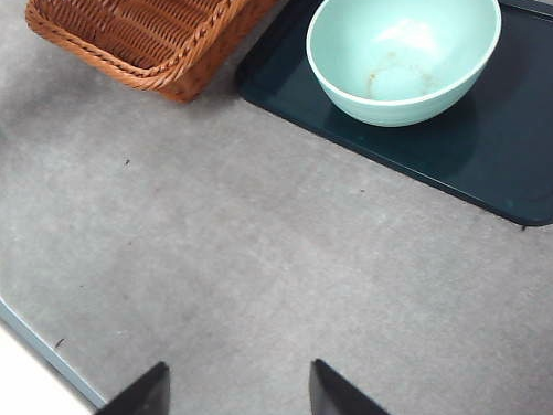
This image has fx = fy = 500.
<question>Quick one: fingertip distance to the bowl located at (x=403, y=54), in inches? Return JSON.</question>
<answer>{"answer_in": 13.3}</answer>
